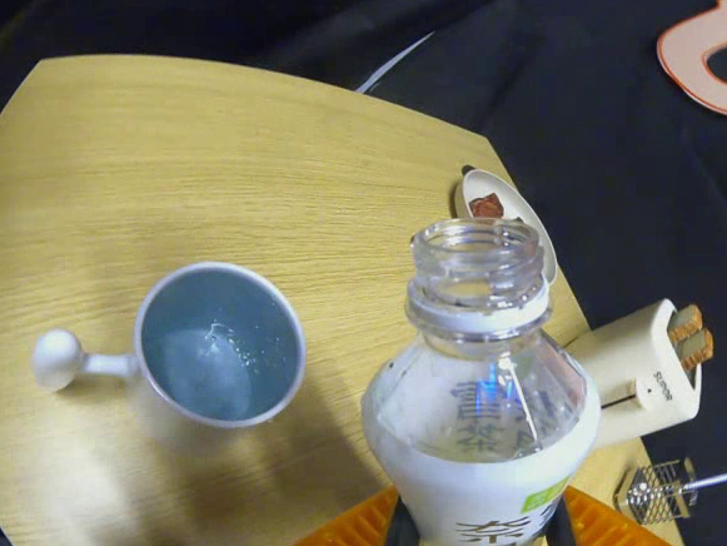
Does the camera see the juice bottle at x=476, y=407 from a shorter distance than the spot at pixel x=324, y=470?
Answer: Yes.
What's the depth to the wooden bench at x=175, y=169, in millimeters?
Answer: 304 millimeters.
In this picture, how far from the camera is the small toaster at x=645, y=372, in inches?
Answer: 11.7 inches.
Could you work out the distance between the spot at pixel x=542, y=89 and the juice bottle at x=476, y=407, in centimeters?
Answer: 86.7 centimeters.
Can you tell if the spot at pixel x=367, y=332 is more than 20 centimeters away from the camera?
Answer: Yes.
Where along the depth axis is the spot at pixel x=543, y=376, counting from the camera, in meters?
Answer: 0.082 meters.
